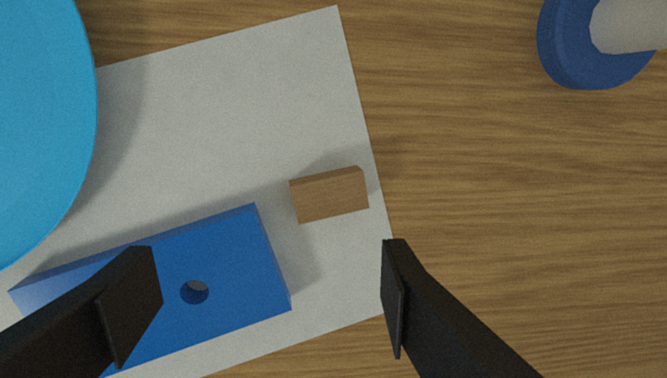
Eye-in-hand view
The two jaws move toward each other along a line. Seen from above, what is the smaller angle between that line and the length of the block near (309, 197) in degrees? 10 degrees
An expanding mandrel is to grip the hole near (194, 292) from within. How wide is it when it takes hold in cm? 2 cm
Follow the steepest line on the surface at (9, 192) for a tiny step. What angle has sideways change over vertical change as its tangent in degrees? 90 degrees
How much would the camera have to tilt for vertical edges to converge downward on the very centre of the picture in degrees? 18 degrees
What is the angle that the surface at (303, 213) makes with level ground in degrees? 0 degrees
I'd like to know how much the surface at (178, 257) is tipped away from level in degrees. 0 degrees
